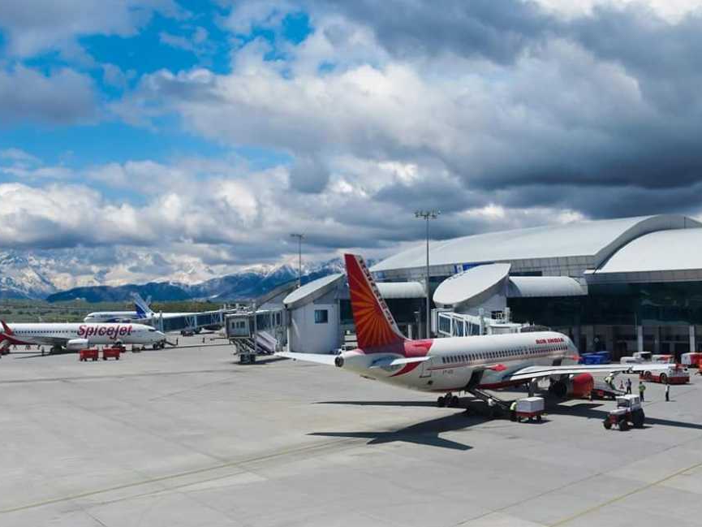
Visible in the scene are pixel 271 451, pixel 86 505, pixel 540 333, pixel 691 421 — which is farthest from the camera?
pixel 540 333

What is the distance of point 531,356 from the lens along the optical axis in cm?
5091

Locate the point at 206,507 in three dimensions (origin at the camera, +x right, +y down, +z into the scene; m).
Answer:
(-5.08, 8.61, 24.06)

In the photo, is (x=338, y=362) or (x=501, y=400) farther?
(x=501, y=400)

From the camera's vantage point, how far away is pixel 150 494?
85.4ft

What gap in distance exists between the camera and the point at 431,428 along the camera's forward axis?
1527 inches

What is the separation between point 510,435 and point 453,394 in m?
14.5

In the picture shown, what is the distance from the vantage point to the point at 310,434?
37.3 m

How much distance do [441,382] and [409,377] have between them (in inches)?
125

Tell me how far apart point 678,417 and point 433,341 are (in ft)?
52.5

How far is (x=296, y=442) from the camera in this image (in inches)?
1378

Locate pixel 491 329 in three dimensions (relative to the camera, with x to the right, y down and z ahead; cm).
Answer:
(1458, 684, 7001)

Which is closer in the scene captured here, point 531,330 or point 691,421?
point 691,421

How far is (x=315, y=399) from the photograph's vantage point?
51.2 m

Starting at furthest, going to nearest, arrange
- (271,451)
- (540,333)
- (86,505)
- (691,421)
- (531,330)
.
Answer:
(531,330)
(540,333)
(691,421)
(271,451)
(86,505)

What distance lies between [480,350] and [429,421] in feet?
22.8

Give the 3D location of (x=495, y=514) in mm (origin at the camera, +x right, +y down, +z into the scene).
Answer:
(4886, 8482, 22794)

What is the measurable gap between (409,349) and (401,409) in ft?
22.9

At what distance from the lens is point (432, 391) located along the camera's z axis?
42391mm

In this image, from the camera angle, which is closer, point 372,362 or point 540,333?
point 372,362

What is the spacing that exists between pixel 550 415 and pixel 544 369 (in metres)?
3.90

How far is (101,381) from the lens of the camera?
66.2 meters

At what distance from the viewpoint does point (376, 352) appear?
127 ft
